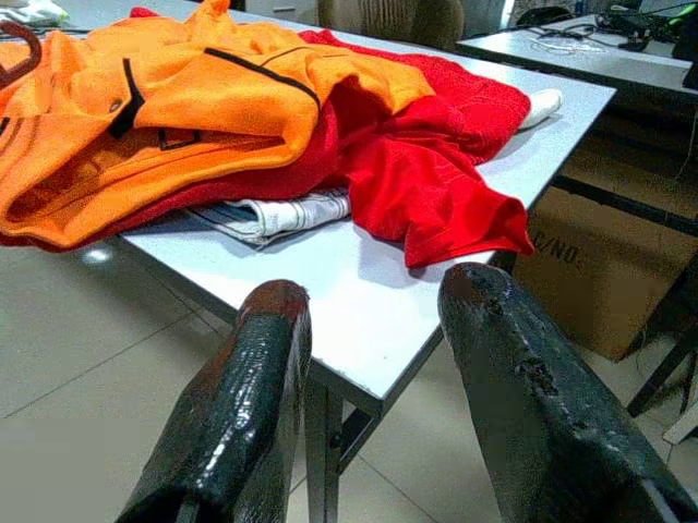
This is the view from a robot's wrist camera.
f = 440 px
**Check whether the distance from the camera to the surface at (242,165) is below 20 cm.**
No

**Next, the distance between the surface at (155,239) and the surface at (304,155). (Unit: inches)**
Measured point to point, the surface at (155,239) and the surface at (304,155) are 4.4 in apart.

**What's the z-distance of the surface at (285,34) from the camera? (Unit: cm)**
The distance from the camera to the surface at (285,34) is 61.0 cm.

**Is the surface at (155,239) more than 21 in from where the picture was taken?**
No

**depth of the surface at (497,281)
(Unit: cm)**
From the viewpoint of this photo, the surface at (497,281) is 8.6 cm away.

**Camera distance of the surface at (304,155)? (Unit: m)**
The estimated depth of the surface at (304,155) from the camera is 0.277 m.

